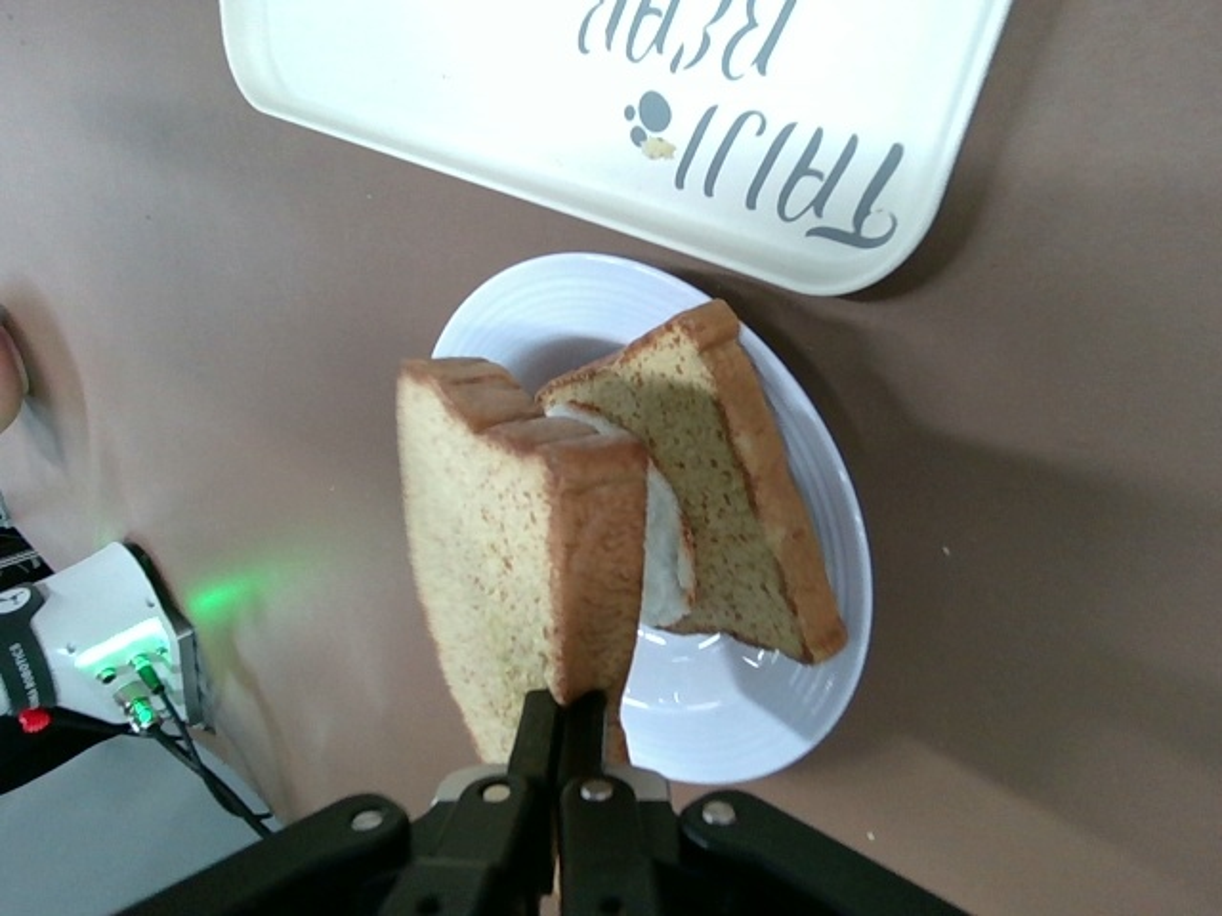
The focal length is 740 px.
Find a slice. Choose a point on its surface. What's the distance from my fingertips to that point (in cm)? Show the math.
Where the fingertips would meet: pixel (566, 729), depth ≈ 16.4 cm
Slice: pixel (684, 390), depth ≈ 22.3 cm
Ahead = object depth - fingertip depth = 22.3 - 16.4 = 5.9 cm
Right of the fingertips ≈ 3.2 cm
Down from the fingertips ≈ -8.1 cm
Total distance = √(ahead² + right² + down²) = √(5.9² + 3.2² + (-8.1)²) = 10.5 cm
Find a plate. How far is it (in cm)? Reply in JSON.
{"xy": [718, 710], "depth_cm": 29.1}
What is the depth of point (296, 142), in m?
0.39
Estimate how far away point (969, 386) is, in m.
0.22
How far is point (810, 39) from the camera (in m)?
0.22
